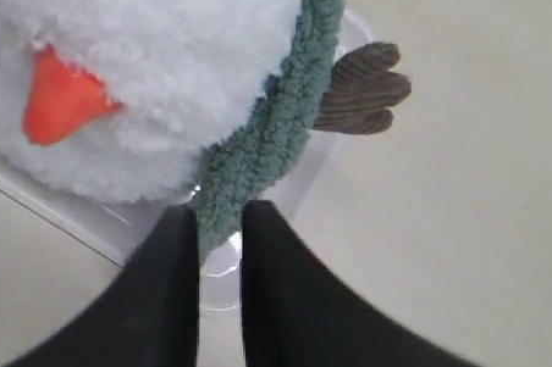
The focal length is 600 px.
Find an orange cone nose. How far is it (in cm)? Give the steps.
Position in the image: (67, 98)
Edges: (38, 53), (78, 128)
Size in pixels = √((78 − 38)² + (128 − 53)²) = 85 px
True size ≈ 2.5 cm
Depth = focal length × true size / size in pixels = 600 × 2.5 / 85 = 17.6 cm
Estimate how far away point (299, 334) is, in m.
0.069
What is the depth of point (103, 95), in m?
0.180
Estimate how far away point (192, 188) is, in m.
0.239
